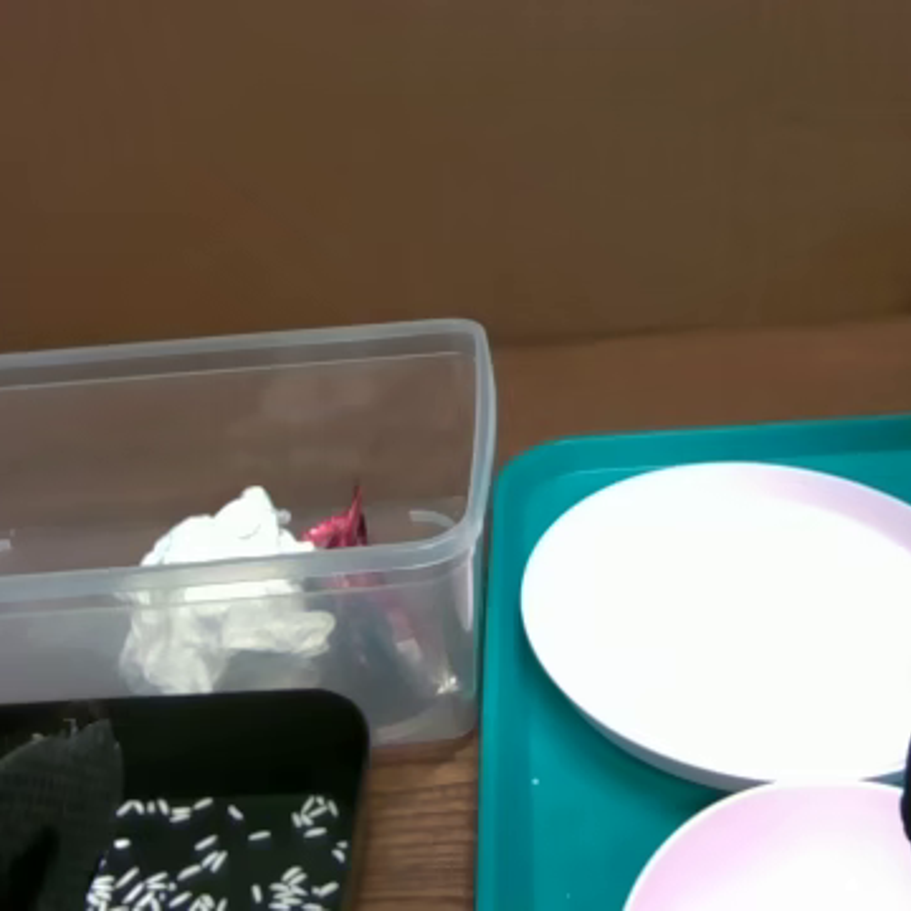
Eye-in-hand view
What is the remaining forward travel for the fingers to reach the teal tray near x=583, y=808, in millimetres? 123
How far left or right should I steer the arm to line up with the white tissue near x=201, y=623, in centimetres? 9.7 to the left
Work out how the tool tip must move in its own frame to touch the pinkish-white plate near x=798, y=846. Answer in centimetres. 7.6 to the right, 11.7 down, 8.0 forward
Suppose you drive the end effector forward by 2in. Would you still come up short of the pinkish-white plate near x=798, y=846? yes
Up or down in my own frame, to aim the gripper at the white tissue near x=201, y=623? down
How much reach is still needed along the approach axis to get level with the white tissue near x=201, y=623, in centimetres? 13.3
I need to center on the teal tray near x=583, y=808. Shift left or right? right
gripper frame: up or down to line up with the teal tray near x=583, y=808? down
